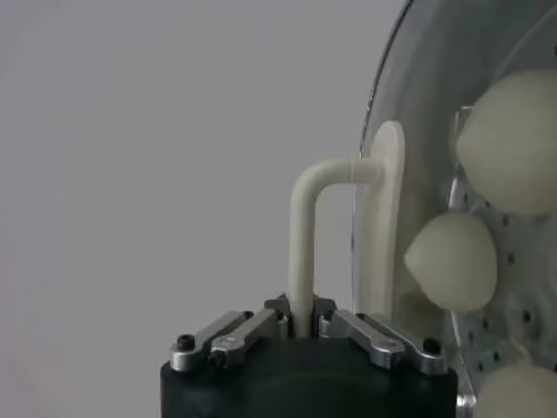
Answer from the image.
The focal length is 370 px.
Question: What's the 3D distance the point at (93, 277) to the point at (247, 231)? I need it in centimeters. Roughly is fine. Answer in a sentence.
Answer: The point at (93, 277) and the point at (247, 231) sit about 23 centimeters from each other.

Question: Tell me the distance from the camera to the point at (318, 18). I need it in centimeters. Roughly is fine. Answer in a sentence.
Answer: The range from the camera to the point at (318, 18) is 45 centimeters.

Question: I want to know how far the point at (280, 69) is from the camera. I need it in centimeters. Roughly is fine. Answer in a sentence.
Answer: From the lens, the point at (280, 69) is about 46 centimeters away.

